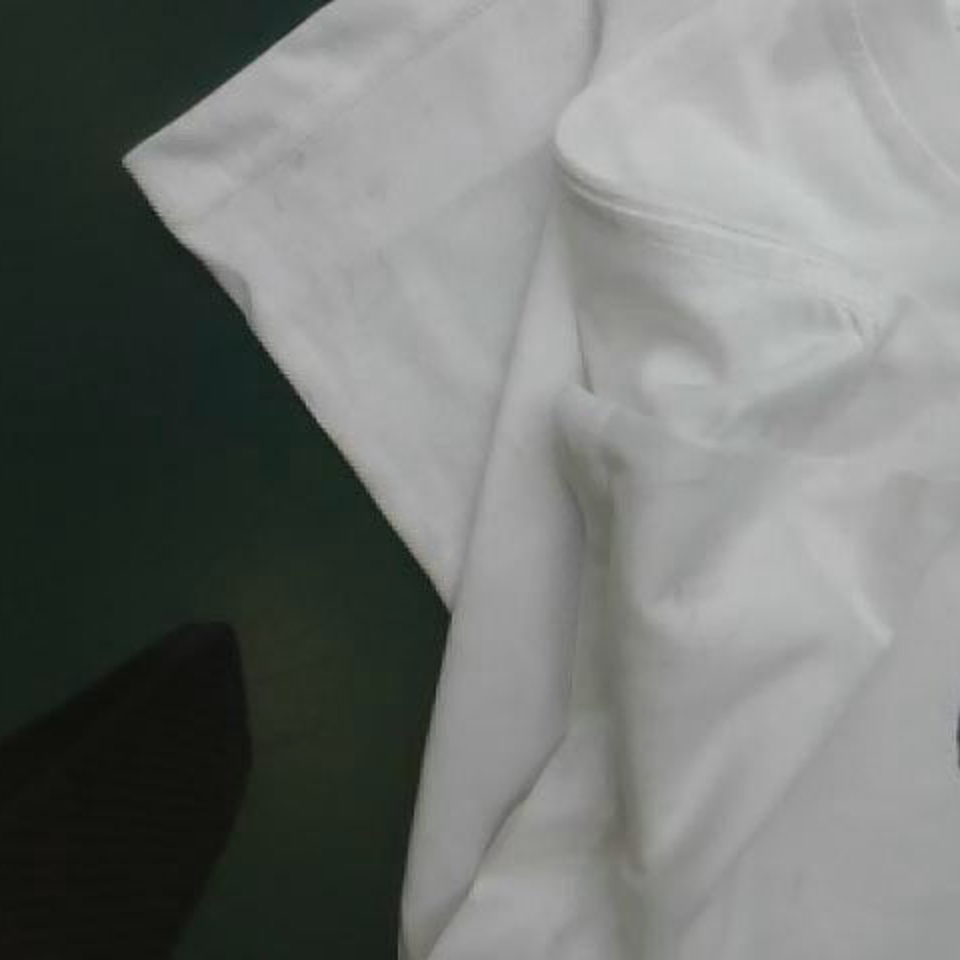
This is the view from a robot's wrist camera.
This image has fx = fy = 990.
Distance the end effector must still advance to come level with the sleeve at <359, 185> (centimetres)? 15.8 cm
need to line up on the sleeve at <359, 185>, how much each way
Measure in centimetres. Left 6.2 cm; up 4.1 cm
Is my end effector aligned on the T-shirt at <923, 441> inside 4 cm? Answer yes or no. No
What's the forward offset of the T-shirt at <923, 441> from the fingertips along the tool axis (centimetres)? 12.8 cm
